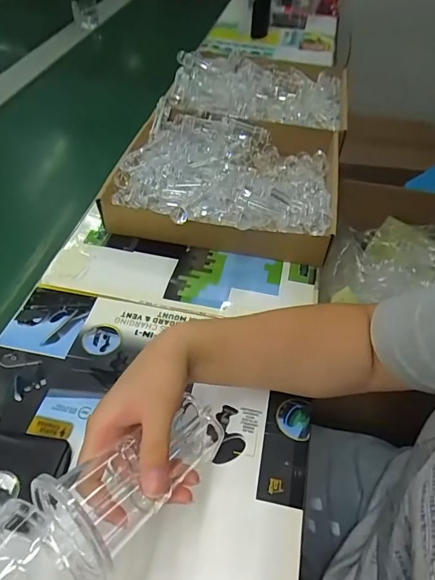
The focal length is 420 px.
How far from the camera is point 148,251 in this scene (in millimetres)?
557

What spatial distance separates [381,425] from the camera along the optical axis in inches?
22.39

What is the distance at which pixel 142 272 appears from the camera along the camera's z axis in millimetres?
534

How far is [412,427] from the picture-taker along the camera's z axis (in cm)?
55.1

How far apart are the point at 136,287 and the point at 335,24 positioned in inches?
41.40

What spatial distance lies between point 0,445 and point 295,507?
261 mm

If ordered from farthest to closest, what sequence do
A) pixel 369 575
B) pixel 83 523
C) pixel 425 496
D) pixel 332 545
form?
pixel 332 545
pixel 369 575
pixel 425 496
pixel 83 523

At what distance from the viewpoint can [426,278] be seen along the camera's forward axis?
807 millimetres

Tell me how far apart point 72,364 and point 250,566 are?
25.2 cm

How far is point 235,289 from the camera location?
1.672 feet

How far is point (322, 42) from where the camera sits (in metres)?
1.072

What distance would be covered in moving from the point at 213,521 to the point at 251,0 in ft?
4.524

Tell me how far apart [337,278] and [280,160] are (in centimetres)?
27.1

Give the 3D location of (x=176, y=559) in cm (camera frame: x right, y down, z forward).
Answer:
(-3.2, 21.0, 32.7)

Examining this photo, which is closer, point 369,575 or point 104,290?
point 369,575

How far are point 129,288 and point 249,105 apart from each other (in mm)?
417

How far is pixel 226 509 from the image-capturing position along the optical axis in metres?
0.351

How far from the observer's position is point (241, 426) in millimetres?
401

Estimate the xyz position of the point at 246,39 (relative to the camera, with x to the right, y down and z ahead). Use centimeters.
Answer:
(7.5, -64.5, 107.9)

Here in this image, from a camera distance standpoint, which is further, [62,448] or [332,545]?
[332,545]

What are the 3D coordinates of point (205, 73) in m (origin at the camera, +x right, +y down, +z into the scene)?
(-0.023, -0.416, 0.805)

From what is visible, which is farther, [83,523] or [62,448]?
[62,448]

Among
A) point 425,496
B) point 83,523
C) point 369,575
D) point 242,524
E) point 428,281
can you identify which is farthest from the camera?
point 428,281
